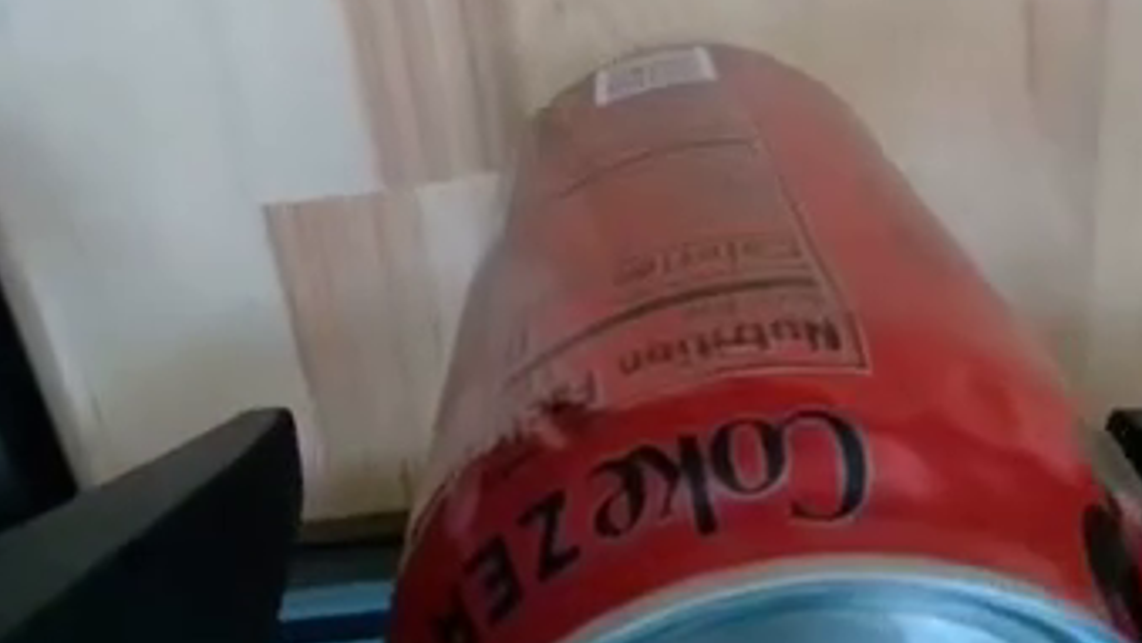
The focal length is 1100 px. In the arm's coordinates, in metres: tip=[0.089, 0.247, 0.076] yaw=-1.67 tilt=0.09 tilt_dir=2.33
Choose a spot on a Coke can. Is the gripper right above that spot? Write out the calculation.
Coke can: at (783, 557)
Where the gripper would land: (721, 472)
Offset right in the picture ≈ 0.002 m
Offset up in the picture ≈ 0.019 m, after correcting for the viewing angle (in raw pixels, the point is below the landing spot)
Picture right, in the arm's axes = (cos(yaw), sin(yaw)) = (cos(-1.67), sin(-1.67)) = (-0.099, -0.995)
Picture up, in the arm's axes = (-sin(yaw), cos(yaw)) = (0.995, -0.099)
Move = offset right * picture right + offset up * picture up = 0.002 * (-0.099, -0.995) + 0.019 * (0.995, -0.099) = (0.019, -0.004) m
Target = tip + move = (0.089, 0.247) + (0.019, -0.004) = (0.108, 0.243) m
Distance to move = sqrt(0.019^2 + (-0.004)^2) = 0.019 m
Lined up (within 0.02 m)? 0.019 < 0.02, so yes
